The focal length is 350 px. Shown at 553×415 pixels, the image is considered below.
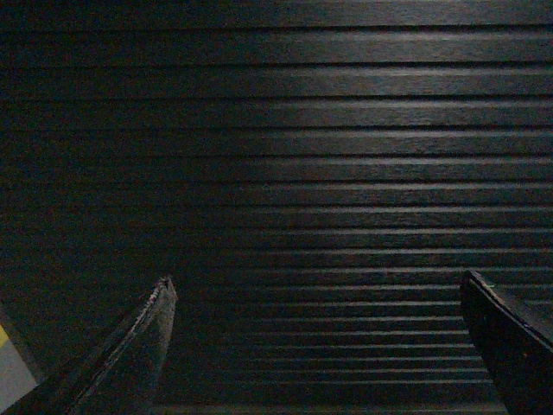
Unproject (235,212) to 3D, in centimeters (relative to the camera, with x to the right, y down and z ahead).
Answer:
(-4.2, -0.3, 30.0)

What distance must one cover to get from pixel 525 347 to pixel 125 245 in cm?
31.2

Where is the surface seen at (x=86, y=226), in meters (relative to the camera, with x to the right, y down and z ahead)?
(-0.175, 0.009, 0.307)

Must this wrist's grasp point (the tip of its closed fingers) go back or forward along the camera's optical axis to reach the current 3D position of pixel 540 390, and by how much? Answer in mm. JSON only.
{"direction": "back", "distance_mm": 29}

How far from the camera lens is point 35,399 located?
0.202 ft

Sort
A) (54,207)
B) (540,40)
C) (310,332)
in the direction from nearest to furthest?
1. (540,40)
2. (54,207)
3. (310,332)

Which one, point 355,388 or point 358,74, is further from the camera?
point 355,388

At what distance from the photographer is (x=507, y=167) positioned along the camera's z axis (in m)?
0.28

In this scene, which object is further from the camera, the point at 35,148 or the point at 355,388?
the point at 355,388

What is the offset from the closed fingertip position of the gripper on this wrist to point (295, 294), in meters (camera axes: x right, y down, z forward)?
(0.003, 0.056, 0.248)

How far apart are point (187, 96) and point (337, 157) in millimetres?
123

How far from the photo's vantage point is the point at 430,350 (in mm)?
386

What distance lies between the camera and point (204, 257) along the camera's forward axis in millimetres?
323

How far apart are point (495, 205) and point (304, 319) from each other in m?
0.21

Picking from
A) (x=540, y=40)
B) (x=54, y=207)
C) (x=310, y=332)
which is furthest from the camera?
(x=310, y=332)

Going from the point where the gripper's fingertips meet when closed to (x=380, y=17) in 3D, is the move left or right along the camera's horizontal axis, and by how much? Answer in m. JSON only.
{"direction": "right", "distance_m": 0.055}

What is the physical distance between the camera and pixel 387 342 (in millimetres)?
383

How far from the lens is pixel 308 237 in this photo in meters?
0.31

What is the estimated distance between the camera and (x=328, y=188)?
0.29 meters

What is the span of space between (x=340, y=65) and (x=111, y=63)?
0.528 feet

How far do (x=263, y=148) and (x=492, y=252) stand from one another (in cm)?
22.8

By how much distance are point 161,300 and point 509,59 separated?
27.5 cm

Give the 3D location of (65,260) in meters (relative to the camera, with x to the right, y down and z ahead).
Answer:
(-0.206, 0.043, 0.325)

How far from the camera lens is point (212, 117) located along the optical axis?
26.0 centimetres

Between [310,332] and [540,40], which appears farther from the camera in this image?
[310,332]

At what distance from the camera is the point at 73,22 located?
0.752ft

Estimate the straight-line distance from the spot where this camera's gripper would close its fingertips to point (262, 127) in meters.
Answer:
0.19
